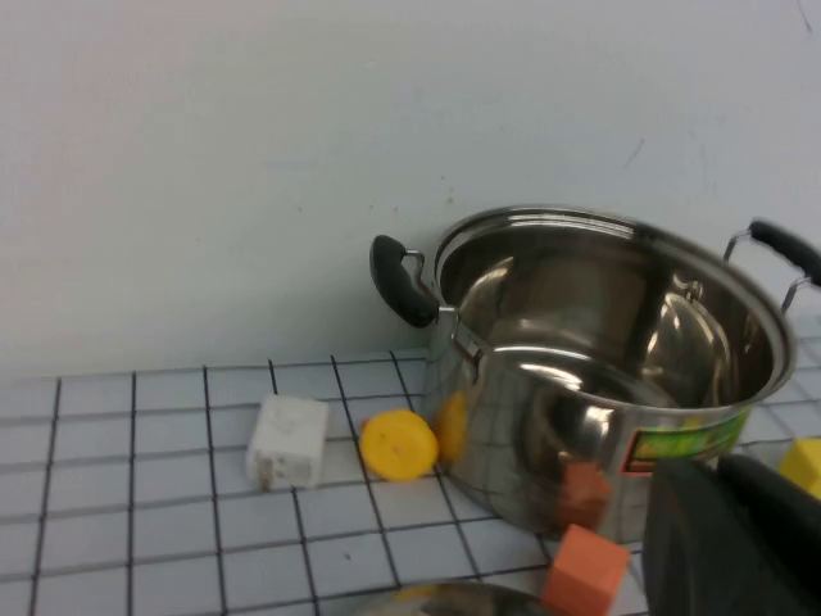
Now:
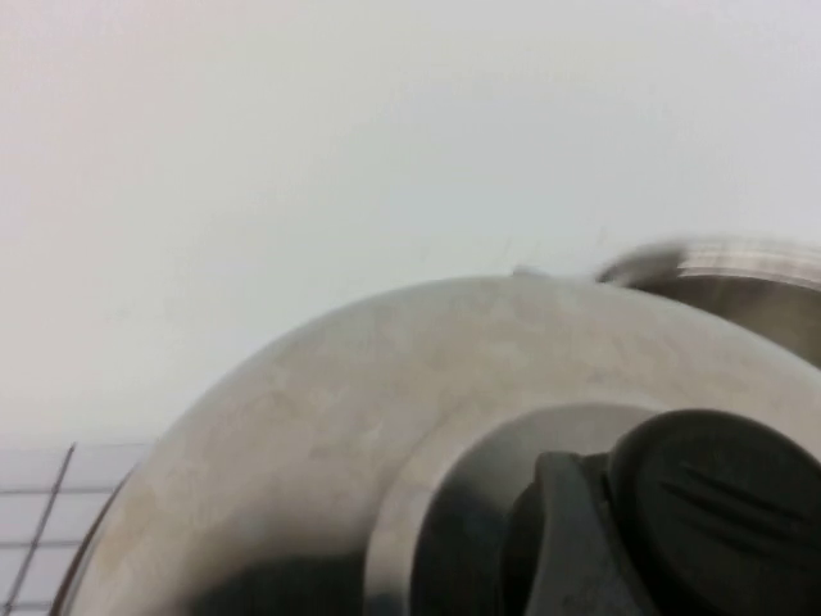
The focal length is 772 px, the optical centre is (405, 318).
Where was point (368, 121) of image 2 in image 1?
[258, 93]
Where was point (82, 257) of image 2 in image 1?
out of view
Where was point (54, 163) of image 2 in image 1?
out of view
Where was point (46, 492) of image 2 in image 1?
out of view
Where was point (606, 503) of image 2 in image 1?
on the gripper
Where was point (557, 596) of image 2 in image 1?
on the gripper
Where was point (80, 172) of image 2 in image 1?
out of view
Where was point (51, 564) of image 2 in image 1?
out of view
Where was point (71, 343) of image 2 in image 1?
out of view
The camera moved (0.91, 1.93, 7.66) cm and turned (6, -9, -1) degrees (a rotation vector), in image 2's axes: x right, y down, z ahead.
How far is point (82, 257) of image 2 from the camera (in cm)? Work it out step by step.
Same point in image 1: out of view, so can't triangulate
Depth ≈ 43.0 cm
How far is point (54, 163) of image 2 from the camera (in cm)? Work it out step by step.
Same point in image 1: out of view, so can't triangulate
Depth ≈ 40.6 cm
